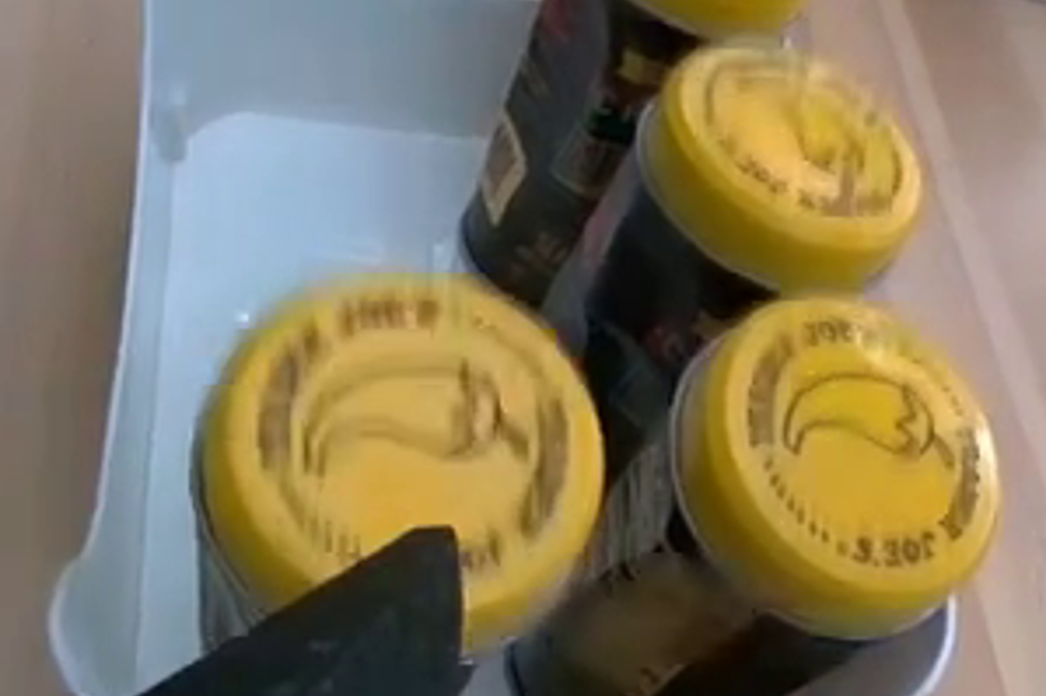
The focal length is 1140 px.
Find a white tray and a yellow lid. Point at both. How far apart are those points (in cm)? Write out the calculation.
White tray: at (327, 68), depth ≈ 28.7 cm
Yellow lid: at (404, 410), depth ≈ 13.9 cm
Difference in the image plane ≈ 9.9 cm
Depth difference = 28.7 - 13.9 = 14.8 cm
Distance = sqrt(difference in the image plane^2 + depth difference^2) = sqrt(9.9^2 + 14.8^2) = 17.8 cm
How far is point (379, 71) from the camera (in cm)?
29.0
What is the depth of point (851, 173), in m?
0.189
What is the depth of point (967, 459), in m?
0.165
